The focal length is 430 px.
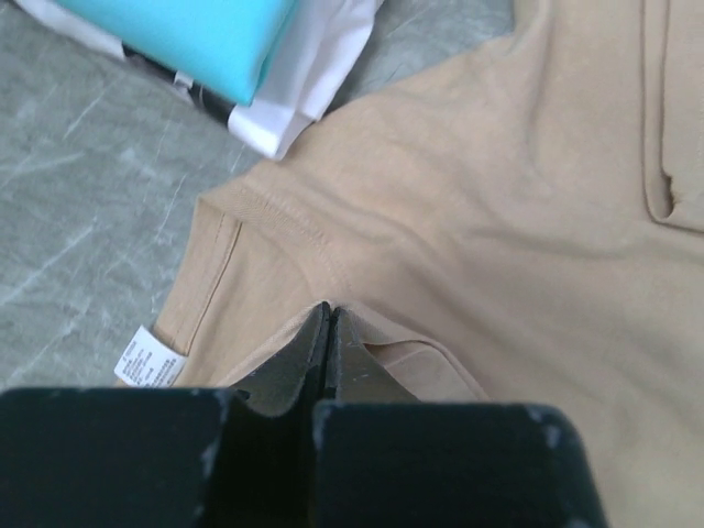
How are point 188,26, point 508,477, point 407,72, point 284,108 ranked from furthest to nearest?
point 407,72 → point 284,108 → point 188,26 → point 508,477

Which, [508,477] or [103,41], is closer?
[508,477]

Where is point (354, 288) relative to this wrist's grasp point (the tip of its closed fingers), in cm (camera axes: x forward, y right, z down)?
(5.8, 0.8, -0.7)

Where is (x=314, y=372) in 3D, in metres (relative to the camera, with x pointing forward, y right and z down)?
(0.090, -0.008, 0.022)

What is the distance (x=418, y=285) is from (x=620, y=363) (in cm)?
9.8

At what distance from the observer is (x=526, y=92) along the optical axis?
196mm

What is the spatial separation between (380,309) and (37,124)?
21.2cm

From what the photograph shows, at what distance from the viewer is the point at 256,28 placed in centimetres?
14.4

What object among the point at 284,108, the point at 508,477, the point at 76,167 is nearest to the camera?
the point at 508,477

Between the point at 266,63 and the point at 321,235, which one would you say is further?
the point at 321,235

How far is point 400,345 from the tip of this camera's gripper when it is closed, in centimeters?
5.8

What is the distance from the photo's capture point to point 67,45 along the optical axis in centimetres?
22.9

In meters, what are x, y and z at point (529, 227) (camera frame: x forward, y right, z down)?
(0.195, 0.082, -0.018)

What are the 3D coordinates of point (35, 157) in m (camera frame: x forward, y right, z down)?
(0.235, -0.174, -0.060)

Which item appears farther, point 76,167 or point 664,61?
point 76,167

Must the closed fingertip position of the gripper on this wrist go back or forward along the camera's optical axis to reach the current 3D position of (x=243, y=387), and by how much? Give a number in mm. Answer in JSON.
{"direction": "back", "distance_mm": 69}

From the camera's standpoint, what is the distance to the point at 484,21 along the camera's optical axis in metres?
0.198

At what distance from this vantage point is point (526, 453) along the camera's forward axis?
1.22 inches

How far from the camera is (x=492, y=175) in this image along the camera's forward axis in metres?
0.198

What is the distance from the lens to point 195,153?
22.1 cm

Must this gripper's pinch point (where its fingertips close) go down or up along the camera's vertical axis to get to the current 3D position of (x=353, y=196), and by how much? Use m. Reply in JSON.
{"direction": "up", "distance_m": 0.052}

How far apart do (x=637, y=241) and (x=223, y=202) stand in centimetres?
19.5

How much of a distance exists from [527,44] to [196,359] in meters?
0.221

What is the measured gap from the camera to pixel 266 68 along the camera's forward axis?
0.159 metres

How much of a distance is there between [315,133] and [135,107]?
99 mm

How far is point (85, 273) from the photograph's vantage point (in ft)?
0.764

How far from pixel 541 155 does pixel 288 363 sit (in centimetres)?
16.1
